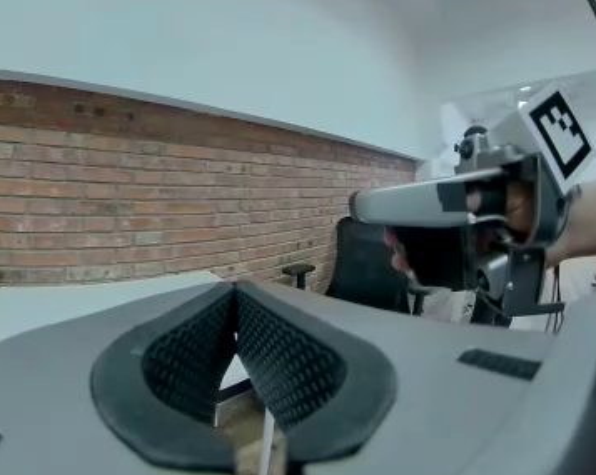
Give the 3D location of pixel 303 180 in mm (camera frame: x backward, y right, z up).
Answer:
(-1436, 34, 321)

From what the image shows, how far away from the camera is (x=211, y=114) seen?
929mm

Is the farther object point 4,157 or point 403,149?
point 403,149

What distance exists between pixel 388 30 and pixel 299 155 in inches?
81.61

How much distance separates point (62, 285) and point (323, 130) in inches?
54.52

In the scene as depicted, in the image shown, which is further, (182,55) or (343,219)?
(343,219)

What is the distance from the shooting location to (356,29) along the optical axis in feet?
5.20

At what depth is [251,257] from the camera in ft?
3.99

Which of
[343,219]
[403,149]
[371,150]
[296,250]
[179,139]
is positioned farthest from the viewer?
[403,149]

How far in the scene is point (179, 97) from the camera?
0.69m

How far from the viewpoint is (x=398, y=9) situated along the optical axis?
2320mm

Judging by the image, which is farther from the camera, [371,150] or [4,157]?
[371,150]

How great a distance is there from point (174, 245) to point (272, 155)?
0.66m

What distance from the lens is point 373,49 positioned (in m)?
1.81

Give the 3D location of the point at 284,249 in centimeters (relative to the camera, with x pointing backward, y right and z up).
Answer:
(-139.0, -7.0, -6.4)

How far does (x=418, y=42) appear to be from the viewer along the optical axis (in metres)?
2.77

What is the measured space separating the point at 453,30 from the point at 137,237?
420.2 cm

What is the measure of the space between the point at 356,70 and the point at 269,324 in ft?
6.46

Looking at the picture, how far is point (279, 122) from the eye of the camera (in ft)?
3.58

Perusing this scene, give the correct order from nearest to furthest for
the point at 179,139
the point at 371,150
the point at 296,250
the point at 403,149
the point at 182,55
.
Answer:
1. the point at 182,55
2. the point at 179,139
3. the point at 296,250
4. the point at 371,150
5. the point at 403,149

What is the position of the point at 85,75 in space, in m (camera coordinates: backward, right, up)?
(-0.451, -0.600, 0.441)

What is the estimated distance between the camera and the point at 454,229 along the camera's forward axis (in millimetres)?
201

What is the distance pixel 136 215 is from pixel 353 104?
149.0 centimetres
